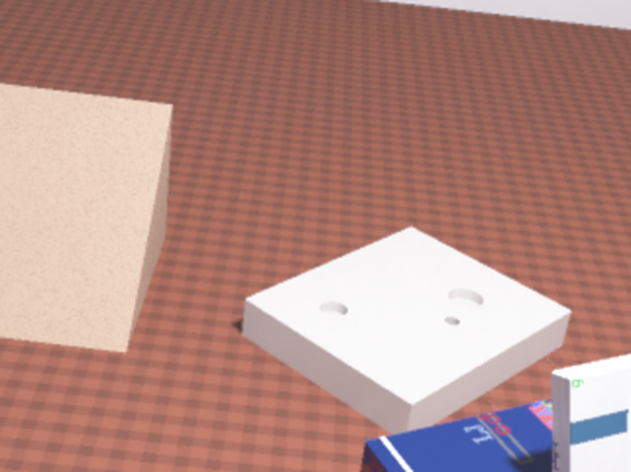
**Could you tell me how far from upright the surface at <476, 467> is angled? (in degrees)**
90 deg

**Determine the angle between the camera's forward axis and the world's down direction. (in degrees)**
61 deg

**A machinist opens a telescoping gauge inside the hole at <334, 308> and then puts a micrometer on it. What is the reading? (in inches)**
0.6 inches

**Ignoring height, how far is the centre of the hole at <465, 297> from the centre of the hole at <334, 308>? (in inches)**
2.9 inches

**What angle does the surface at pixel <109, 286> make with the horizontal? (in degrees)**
34 deg

